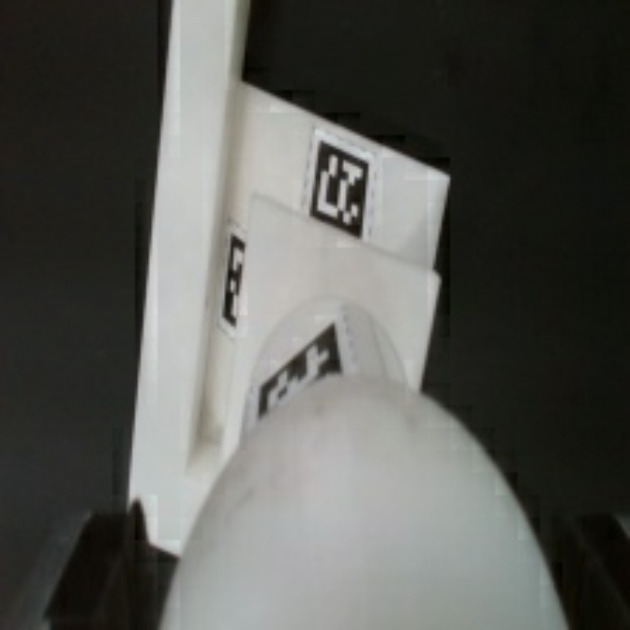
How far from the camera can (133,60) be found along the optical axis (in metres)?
0.179

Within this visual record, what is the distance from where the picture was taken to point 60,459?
0.665 feet

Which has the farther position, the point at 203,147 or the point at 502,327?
the point at 502,327

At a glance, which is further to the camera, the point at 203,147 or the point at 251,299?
the point at 203,147

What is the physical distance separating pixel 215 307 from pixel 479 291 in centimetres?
11.3

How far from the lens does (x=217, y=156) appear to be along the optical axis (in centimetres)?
15.4

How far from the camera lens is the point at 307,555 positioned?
0.206 ft

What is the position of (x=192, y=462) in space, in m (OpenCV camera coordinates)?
(-0.050, 0.034, 0.177)

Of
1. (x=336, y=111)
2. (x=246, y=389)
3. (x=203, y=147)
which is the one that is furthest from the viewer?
(x=336, y=111)

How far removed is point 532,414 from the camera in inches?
7.96

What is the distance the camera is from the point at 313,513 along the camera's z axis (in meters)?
0.065

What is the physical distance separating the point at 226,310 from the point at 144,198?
0.146ft

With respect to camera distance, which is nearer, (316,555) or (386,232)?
(316,555)

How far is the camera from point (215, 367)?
0.605ft

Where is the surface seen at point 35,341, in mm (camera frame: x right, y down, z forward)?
(-124, 8, 195)

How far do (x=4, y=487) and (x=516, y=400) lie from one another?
0.235m

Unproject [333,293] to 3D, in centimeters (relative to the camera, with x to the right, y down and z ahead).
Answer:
(0.4, -0.3, 12.9)

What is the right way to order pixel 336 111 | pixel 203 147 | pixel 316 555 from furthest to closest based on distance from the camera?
1. pixel 336 111
2. pixel 203 147
3. pixel 316 555

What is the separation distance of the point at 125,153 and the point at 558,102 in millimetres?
178

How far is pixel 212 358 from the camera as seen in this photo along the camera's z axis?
0.184 metres

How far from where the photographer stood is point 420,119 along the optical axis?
0.600ft

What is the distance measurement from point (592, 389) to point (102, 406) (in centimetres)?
22.0
